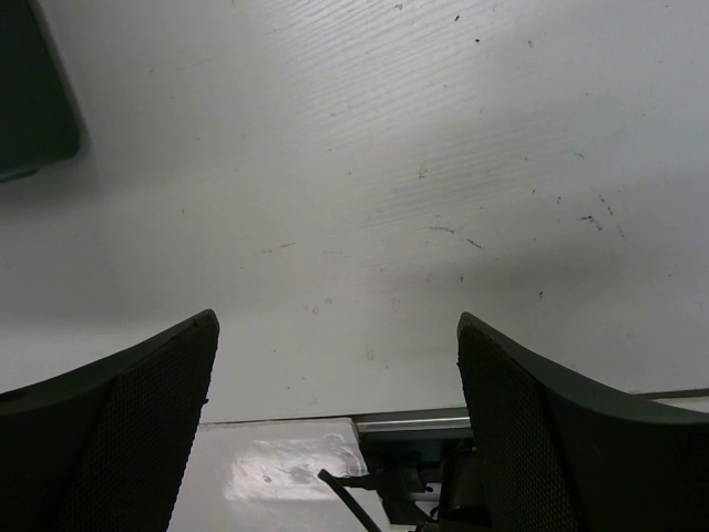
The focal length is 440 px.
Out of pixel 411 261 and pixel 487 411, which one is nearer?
pixel 487 411

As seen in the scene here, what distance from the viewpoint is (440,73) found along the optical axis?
0.245 metres

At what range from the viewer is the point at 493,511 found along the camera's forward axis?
110mm

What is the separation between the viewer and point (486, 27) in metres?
0.230

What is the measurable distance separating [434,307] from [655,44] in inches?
7.47

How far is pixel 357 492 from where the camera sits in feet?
1.308

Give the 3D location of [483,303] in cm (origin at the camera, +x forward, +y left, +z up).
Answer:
(29.3, -8.7, -2.1)

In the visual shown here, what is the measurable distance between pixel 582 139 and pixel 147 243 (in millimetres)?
323

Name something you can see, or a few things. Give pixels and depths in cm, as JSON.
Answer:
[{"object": "bin", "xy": [33, 89], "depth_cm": 29.4}, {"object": "table", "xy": [338, 321], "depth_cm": 33.4}]

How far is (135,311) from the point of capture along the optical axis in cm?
39.3

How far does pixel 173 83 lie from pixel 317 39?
0.356ft

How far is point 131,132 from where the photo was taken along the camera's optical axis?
0.318 meters

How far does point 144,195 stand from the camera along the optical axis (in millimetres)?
338

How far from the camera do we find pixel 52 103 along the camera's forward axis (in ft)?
1.010

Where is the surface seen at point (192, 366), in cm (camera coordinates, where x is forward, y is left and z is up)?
(12.6, 4.7, -2.7)

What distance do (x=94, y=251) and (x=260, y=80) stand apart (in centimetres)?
22.1

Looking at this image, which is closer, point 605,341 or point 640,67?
point 640,67

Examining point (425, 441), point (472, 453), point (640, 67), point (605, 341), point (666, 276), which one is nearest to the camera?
point (640, 67)
